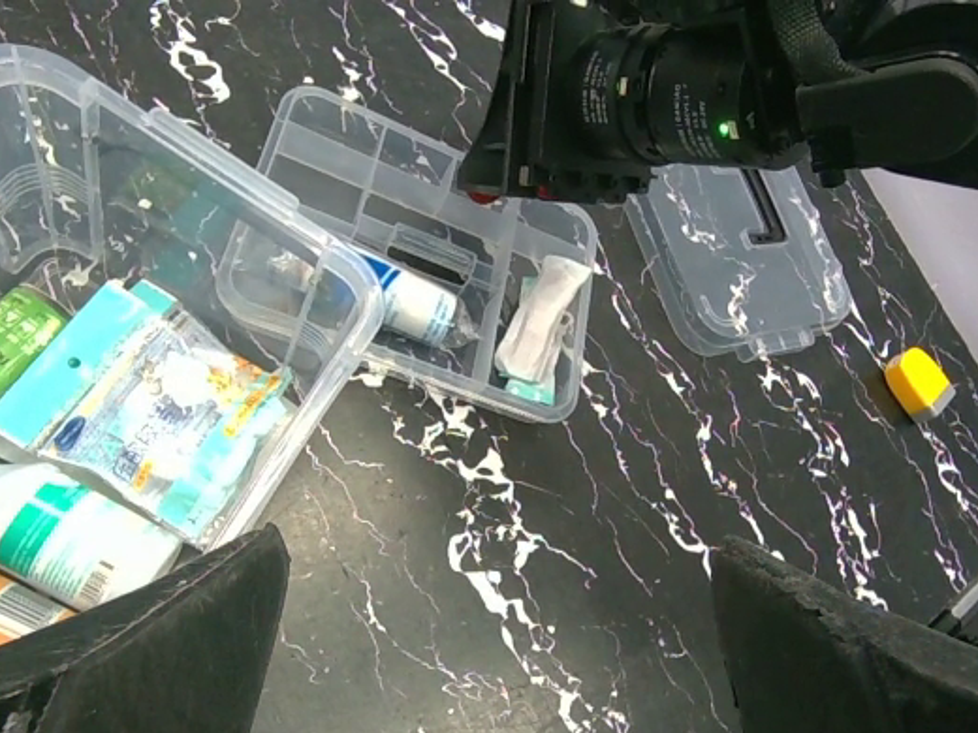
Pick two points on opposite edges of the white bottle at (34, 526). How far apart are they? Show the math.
Physical size: about 4.2 cm
Edges: (11, 574), (61, 473)
Apparent size = sqrt((61 - 11)^2 + (574 - 473)^2) = 113 px
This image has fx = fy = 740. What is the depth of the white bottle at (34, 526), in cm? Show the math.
Distance from the camera = focal length * physical size / apparent size = 740 * 4.2 / 113 = 27.5 cm
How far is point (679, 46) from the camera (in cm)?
28.2
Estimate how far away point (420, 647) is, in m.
0.372
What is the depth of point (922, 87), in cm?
22.2
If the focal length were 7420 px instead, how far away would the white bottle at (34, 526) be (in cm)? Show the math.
Distance from the camera = focal length * physical size / apparent size = 7420 * 4.2 / 113 = 275.8 cm
